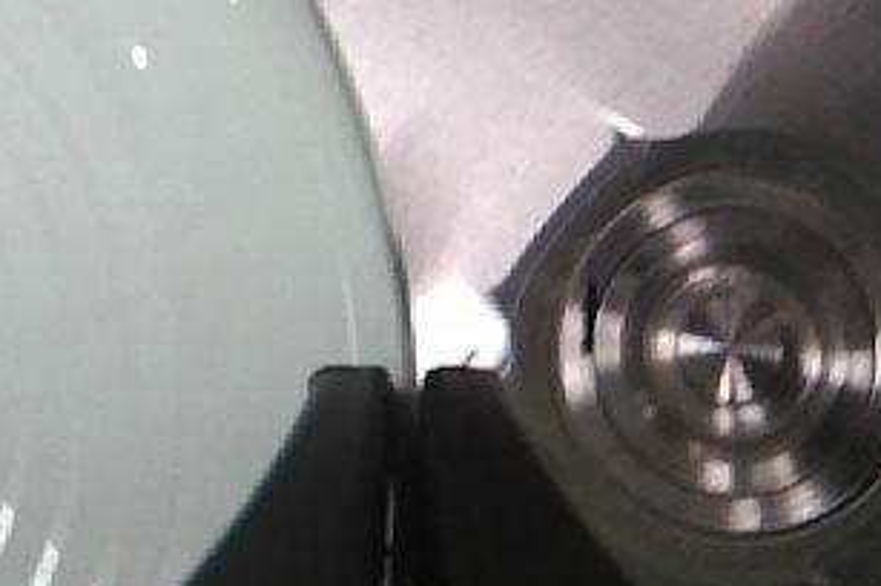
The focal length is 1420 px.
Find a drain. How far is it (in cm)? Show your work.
Pixel: (733, 340)
Endpoints: (662, 525), (801, 144)
Size in pixels = sqrt((801 - 662)**2 + (525 - 144)**2) = 406 px
Physical size ~ 13.0 cm
Distance from the camera = focal length * physical size / size in pixels = 1420 * 13.0 / 406 = 45.5 cm
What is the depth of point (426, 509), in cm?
9.9
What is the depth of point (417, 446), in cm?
10.4
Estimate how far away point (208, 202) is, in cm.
15.8
